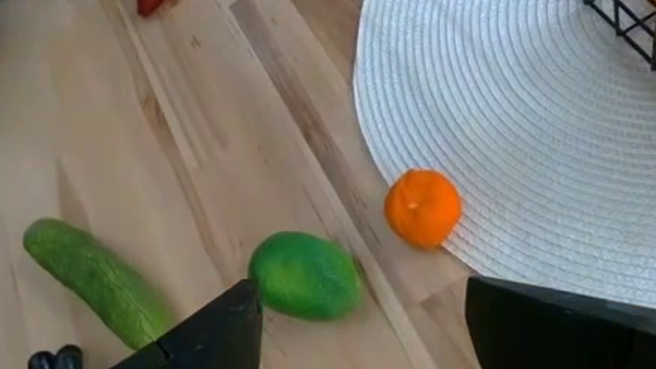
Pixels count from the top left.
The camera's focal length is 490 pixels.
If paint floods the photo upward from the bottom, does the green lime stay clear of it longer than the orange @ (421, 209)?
No
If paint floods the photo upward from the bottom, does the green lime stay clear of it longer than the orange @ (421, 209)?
No
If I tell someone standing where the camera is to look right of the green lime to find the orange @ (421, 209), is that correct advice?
Yes
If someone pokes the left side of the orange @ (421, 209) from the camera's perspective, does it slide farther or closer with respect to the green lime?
Farther
